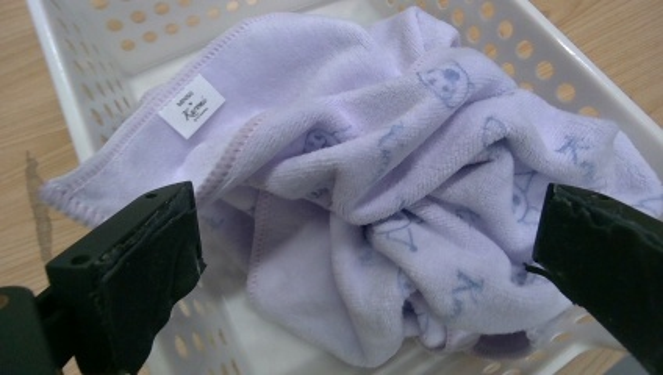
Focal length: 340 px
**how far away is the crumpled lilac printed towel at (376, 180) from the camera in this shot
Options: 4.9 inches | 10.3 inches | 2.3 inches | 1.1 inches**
4.9 inches

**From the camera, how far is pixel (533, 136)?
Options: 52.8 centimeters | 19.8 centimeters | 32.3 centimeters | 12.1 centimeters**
12.1 centimeters

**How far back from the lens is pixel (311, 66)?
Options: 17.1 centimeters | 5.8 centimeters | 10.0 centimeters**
17.1 centimeters

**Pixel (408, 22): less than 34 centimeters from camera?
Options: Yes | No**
Yes

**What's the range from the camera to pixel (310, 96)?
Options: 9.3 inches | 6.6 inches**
6.6 inches

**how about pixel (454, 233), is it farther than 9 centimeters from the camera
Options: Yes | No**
Yes

